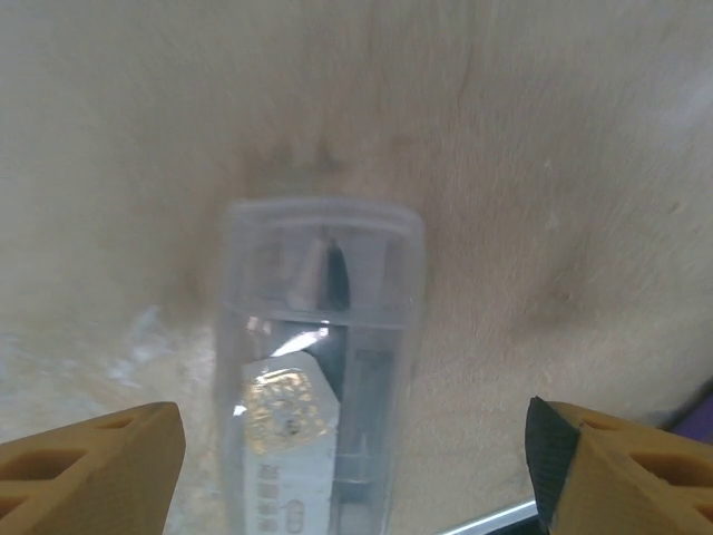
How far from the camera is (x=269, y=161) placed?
95 mm

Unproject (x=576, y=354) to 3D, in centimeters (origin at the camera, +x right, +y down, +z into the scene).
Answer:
(5.9, 2.4, 11.5)

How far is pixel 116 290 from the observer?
0.356ft

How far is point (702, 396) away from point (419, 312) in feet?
0.274

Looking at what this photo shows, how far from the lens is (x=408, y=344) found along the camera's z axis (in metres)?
0.114

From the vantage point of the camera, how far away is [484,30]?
84mm

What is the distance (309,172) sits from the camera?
0.096 metres

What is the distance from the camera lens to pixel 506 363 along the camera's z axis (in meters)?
0.116

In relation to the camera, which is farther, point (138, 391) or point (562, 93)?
point (138, 391)

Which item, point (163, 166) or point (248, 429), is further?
point (248, 429)

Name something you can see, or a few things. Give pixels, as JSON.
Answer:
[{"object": "clear plastic case", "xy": [318, 369]}]

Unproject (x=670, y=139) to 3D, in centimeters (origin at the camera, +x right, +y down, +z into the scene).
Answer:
(6.7, -2.6, 9.2)

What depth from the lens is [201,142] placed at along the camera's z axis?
9.4 centimetres

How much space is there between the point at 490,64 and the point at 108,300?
104 mm

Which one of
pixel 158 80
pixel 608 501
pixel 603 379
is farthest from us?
pixel 603 379

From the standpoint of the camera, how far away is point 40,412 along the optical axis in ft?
0.410

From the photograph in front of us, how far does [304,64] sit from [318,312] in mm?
57

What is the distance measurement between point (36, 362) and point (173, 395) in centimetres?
3.7
